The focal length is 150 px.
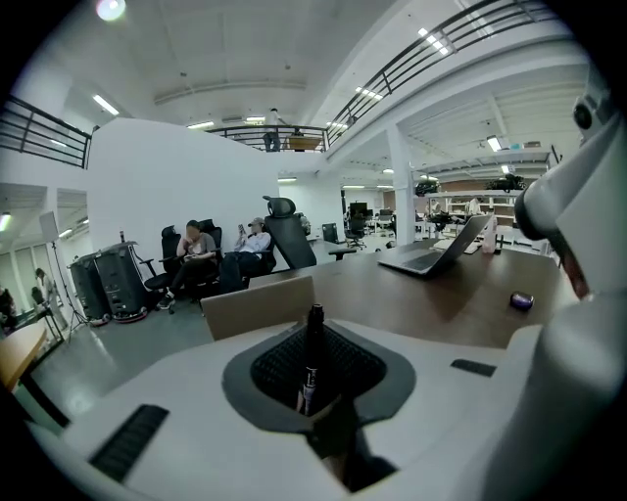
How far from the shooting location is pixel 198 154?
1.73 metres

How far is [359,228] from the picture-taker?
16.749ft

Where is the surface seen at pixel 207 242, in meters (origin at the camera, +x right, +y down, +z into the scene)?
(-1.450, -0.097, 1.759)

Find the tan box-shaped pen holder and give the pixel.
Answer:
(259, 305)

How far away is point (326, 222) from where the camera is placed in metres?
5.51

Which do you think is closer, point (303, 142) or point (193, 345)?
point (193, 345)

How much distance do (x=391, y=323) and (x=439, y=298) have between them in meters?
0.16

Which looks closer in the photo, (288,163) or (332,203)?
(288,163)

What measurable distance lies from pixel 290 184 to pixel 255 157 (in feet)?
9.16

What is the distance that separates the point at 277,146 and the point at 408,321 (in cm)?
474.7

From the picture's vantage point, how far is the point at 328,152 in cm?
363.3

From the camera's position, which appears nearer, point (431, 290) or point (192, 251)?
point (431, 290)

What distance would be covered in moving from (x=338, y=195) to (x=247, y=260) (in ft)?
15.84

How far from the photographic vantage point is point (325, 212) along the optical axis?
5447 mm

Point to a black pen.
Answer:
[311, 357]

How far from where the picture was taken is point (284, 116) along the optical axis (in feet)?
17.31

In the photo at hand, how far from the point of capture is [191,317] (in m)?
1.39

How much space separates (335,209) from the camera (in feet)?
18.34

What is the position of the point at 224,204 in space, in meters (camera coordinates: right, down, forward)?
(-1.356, -0.693, 2.007)
